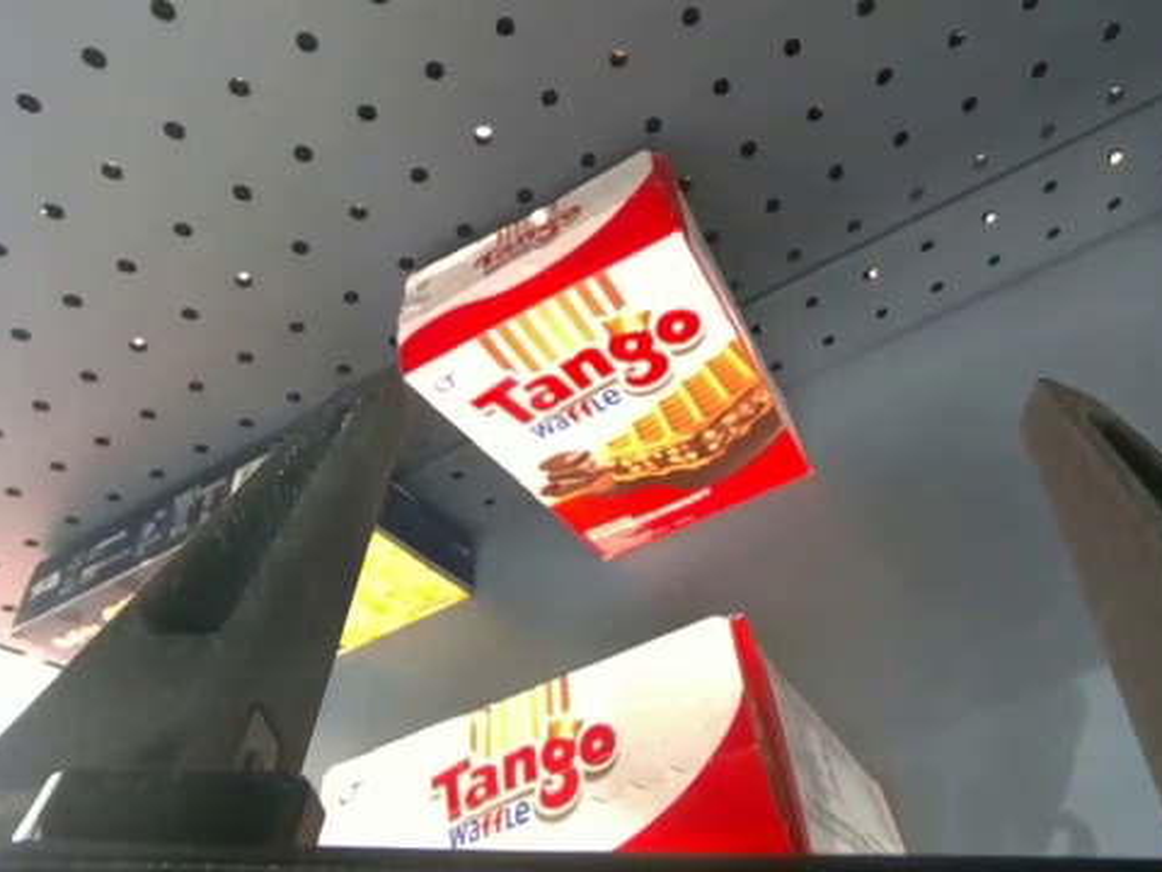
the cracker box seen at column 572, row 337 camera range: 25.0cm
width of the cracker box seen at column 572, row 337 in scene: 10.0cm
